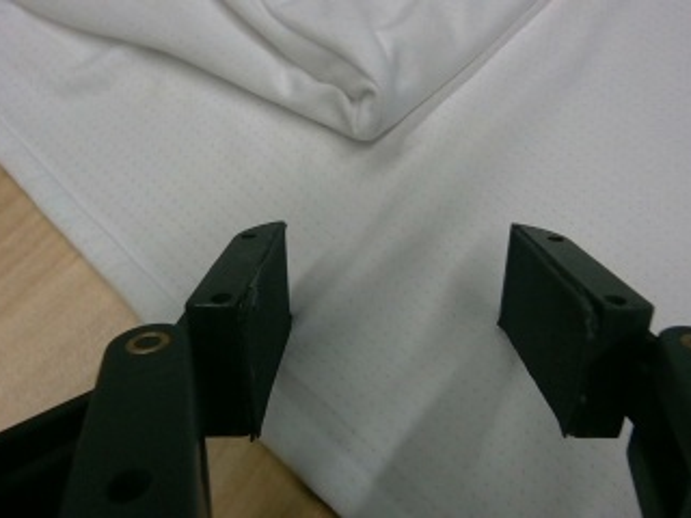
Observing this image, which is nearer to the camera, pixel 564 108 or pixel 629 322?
pixel 629 322

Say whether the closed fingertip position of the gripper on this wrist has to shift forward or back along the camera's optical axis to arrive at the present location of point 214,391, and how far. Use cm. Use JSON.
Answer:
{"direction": "back", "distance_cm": 3.7}

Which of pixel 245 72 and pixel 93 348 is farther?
pixel 245 72

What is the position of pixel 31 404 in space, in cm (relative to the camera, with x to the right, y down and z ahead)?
(-6.6, 3.1, 10.0)

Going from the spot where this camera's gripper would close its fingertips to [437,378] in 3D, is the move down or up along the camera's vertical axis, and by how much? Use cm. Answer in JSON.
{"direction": "down", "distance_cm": 2.4}

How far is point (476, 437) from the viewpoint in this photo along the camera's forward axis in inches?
3.87

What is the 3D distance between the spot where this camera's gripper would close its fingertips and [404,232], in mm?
10

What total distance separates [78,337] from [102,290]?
1.2 cm

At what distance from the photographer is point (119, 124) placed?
5.02 inches

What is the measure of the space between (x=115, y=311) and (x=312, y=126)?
0.068 metres

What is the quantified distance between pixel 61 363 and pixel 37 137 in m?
0.063

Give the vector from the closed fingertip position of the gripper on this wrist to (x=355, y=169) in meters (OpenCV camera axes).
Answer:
(-0.011, -0.026, 0.012)

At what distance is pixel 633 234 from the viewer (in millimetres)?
117

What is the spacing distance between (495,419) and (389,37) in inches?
4.16

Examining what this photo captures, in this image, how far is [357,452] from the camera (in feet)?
0.318

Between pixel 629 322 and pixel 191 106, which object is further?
pixel 191 106

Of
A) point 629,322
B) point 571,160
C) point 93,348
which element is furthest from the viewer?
point 571,160

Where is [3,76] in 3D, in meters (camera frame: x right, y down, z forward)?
(-0.095, -0.051, 0.133)

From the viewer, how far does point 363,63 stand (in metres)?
0.121

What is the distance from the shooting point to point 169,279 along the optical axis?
0.364 ft

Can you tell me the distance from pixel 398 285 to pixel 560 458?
50mm

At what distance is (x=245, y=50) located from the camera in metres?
0.134

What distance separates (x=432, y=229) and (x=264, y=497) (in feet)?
0.232

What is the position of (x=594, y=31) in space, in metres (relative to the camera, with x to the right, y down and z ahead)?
(0.078, -0.072, 0.144)

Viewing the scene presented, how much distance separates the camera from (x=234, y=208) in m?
0.118

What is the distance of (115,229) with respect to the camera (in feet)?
0.380

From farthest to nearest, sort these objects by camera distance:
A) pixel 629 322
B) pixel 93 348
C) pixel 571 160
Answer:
pixel 571 160 > pixel 93 348 > pixel 629 322
